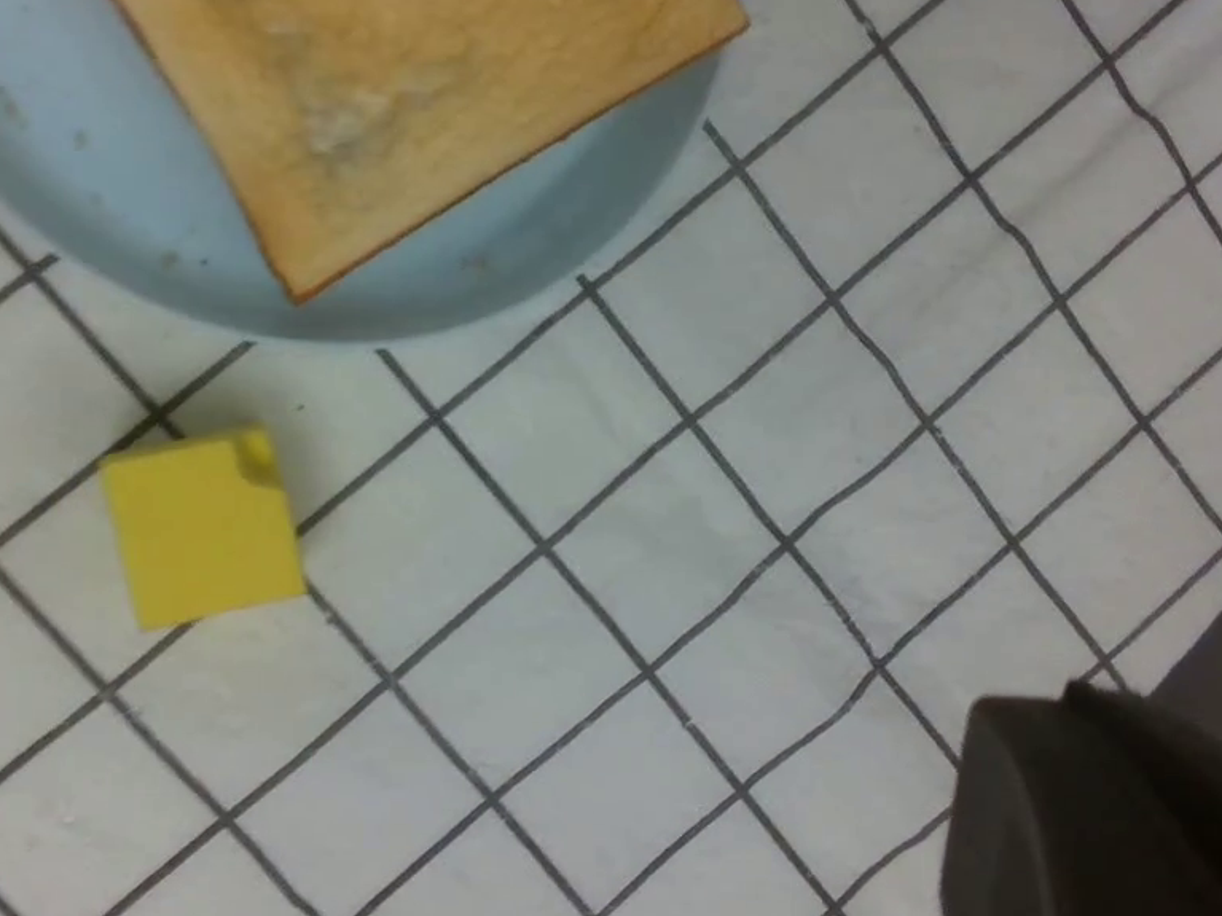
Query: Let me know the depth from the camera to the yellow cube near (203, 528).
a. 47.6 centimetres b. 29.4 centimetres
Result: b. 29.4 centimetres
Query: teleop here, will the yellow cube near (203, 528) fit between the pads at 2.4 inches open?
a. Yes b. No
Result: a. Yes
